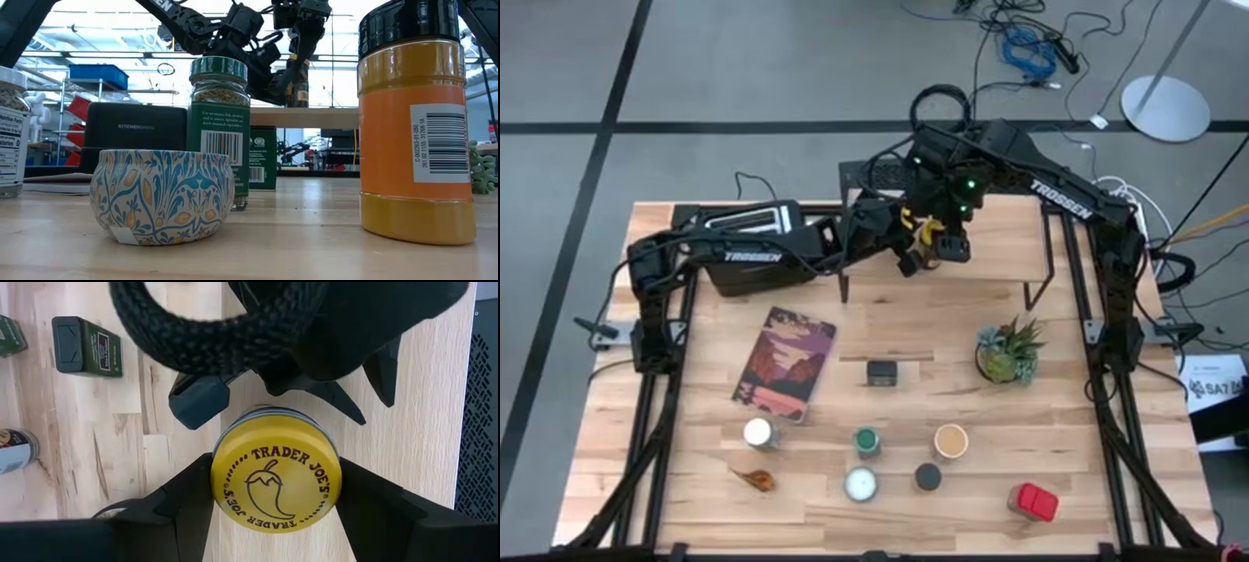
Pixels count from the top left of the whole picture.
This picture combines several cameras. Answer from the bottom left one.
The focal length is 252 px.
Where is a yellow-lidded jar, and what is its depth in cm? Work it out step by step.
Position in the image: (275, 479)
Edges: (210, 470), (341, 470)
Apparent span = 341 - 210 = 131 px
Real span ≈ 4.6 cm
Distance from the camera = focal length × real span / apparent span = 252 × 4.6 / 131 = 8.8 cm
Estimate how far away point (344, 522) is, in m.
0.09
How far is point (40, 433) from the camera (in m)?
0.35
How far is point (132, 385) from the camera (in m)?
0.35
